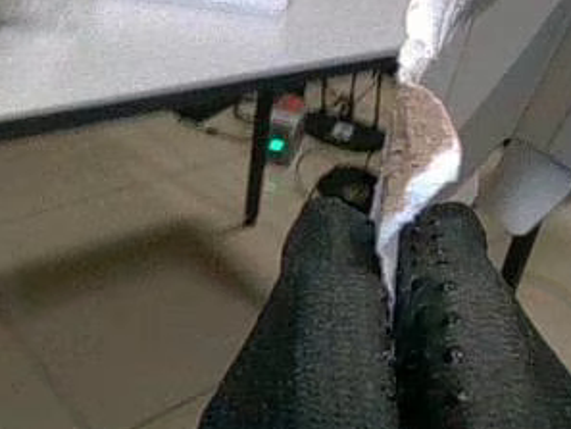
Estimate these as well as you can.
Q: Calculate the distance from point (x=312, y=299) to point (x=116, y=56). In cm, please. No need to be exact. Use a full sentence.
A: In the real scene, point (x=312, y=299) and point (x=116, y=56) are separated by 43 centimeters, point to point.
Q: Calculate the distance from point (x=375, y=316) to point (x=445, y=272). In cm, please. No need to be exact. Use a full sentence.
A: In the real scene, point (x=375, y=316) and point (x=445, y=272) are separated by 1 centimeter, point to point.
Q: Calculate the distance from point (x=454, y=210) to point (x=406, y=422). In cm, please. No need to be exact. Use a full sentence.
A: In the real scene, point (x=454, y=210) and point (x=406, y=422) are separated by 3 centimeters, point to point.
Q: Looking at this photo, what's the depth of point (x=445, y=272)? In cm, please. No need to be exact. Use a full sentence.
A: Measured from the camera, point (x=445, y=272) is 8 centimeters away.
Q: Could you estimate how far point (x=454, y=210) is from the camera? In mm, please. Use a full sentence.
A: The depth of point (x=454, y=210) is 86 millimeters.
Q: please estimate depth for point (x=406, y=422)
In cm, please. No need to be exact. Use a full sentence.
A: The z-distance from the camera to point (x=406, y=422) is 7 centimeters.
